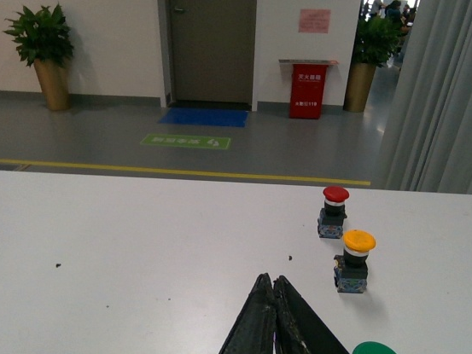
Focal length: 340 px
[request] Depth comparison between the red button at column 335, row 194 and the yellow button at column 359, row 240: which is farther?
[reply] the red button
[request] What is the true 3D distance from the yellow button at column 359, row 240 to the red button at column 335, row 194?
[reply] 116 millimetres
[request] Not the length, the width: how wide is the yellow button at column 359, row 240?
[reply] 35 millimetres
